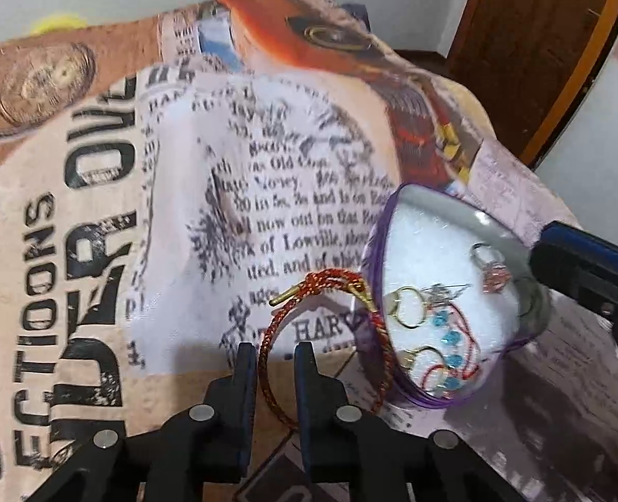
Please report the distance between the lens and the printed cloth at pixel (70,249). Report lengths in centimeters.

11.9 centimetres.

Check whether the spot at (420,423) lies at a greater depth than the spot at (368,146).

No.

Let me know the depth of the spot at (476,119). Report lengths in centimeters.

37.3 centimetres.

which of the spot at (111,380) and the spot at (79,74) does the camera see from farther away

The spot at (79,74).

Distance between the spot at (111,380) and the printed cloth at pixel (70,249) please
Report lengths in centimeters.

7.0 centimetres.

How far is the spot at (270,216) from where the picture was taken? Report lengths in centimeters.

14.6 centimetres.

For this image, determine the depth of the spot at (363,219). Report lengths in centimeters.

16.1 centimetres.

